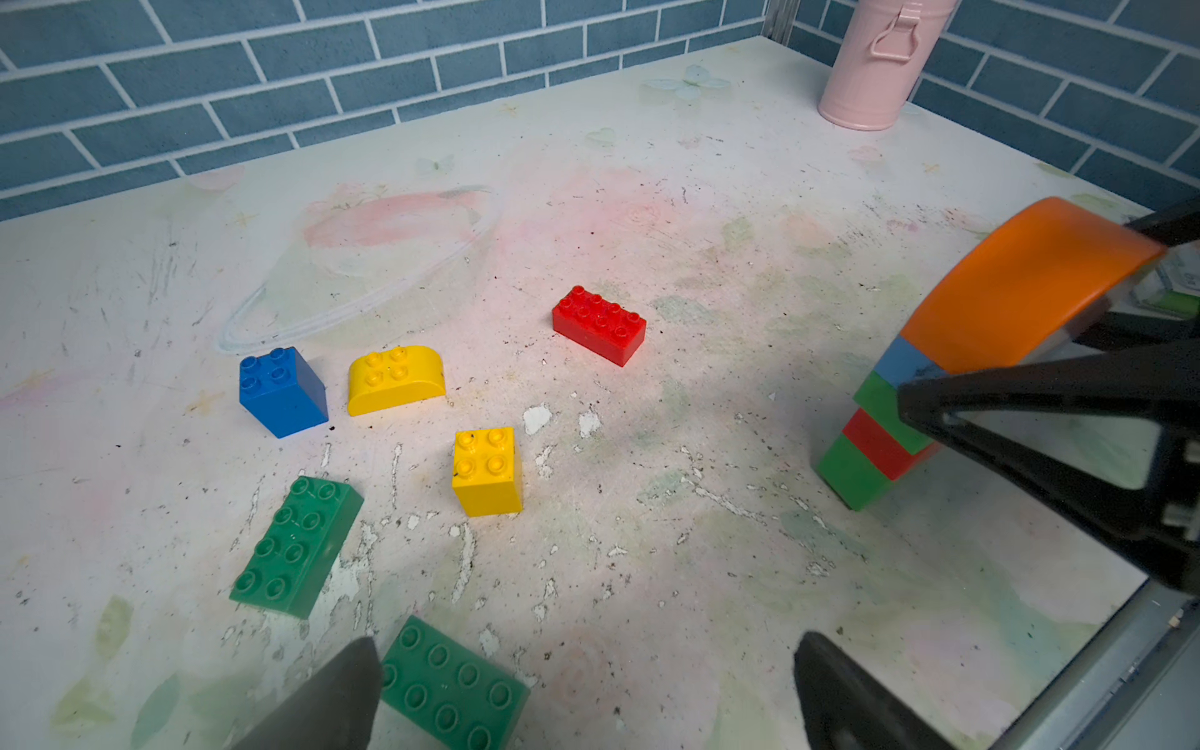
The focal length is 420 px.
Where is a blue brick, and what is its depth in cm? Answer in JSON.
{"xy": [281, 389], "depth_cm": 25.1}
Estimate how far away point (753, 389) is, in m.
0.293
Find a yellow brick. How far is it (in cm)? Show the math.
Position in the image: (485, 482)
Edge pixels: (482, 430), (490, 514)
Size in the image = √((490 − 482)² + (514 − 430)²) = 84 px
Real size ≈ 4.5 cm
Depth = focal length × real size ÷ size in the image = 420 × 4.5 ÷ 84 = 22.5 cm
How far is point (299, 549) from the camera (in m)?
0.215
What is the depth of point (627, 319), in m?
0.298
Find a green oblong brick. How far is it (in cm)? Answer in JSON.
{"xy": [877, 394], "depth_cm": 18.7}
